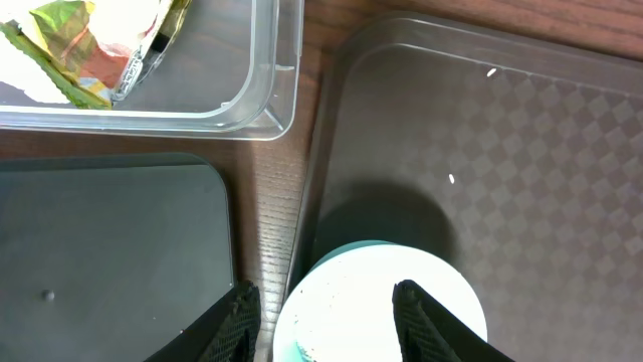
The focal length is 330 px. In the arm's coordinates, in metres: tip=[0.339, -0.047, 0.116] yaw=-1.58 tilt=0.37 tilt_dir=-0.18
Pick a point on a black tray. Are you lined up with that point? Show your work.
Black tray: at (476, 166)
Where the gripper would land: (310, 214)
Error right in the image ≈ 0.112 m
Error up in the image ≈ 0.033 m
Image right, in the arm's axes = (cos(yaw), sin(yaw)) = (cos(-1.58), sin(-1.58)) = (-0.009, -1.000)
Image up, in the arm's axes = (-sin(yaw), cos(yaw)) = (1.000, -0.009)
Move = error right · image right + error up · image up = 0.112 · (-0.009, -1.000) + 0.033 · (1.000, -0.009) = (0.032, -0.112) m
New position = tip + move = (0.339, -0.047) + (0.032, -0.112) = (0.371, -0.159) m
Length of the move = √(0.032² + (-0.112)²) = 0.116 m
Lined up (within 0.02 m)? 0.116 ≥ 0.02, so no
